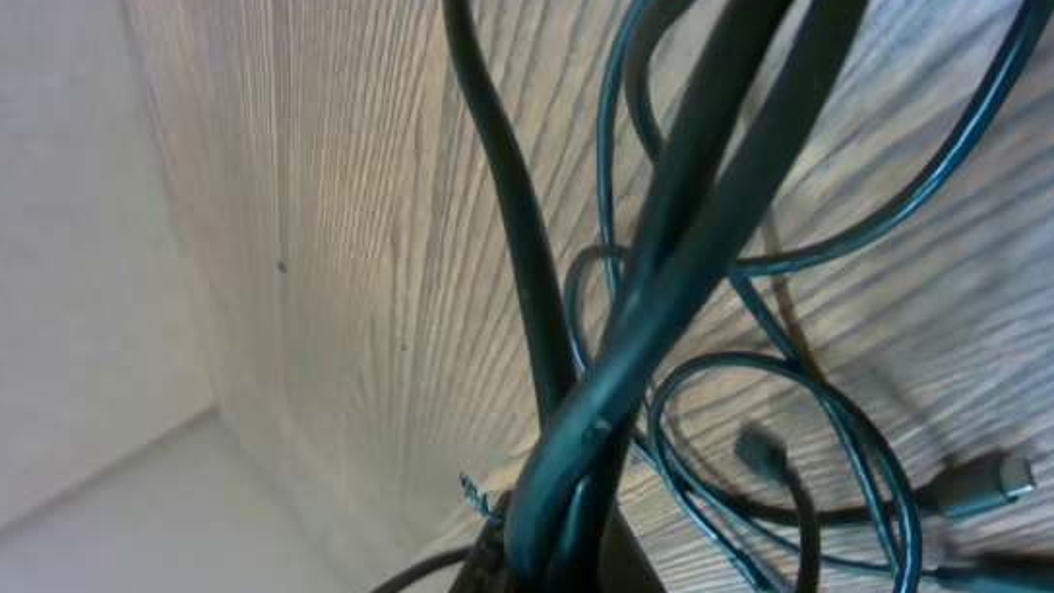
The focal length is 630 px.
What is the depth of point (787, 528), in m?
0.231
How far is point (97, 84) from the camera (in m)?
0.427
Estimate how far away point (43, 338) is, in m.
0.584
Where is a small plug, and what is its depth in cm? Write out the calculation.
Position in the image: (983, 483)
Opposite edges: (926, 503), (1029, 468)
Span in pixels = sqrt((1029 - 926)^2 + (503 - 468)^2) = 109 px
Real span: about 3.0 cm
Distance = focal length * real span / span in pixels = 630 * 3.0 / 109 = 17.3 cm
